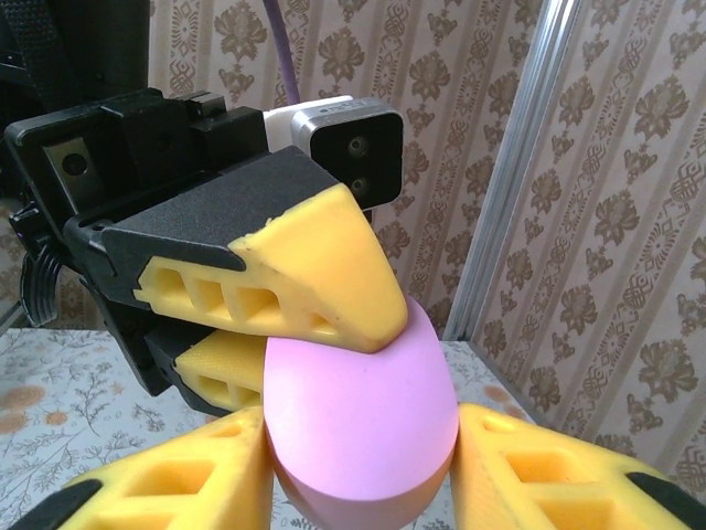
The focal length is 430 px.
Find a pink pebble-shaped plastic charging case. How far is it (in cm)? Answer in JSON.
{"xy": [361, 424], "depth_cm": 8.0}
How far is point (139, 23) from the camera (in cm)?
15.4
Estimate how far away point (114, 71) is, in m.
0.153
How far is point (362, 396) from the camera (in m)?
0.085
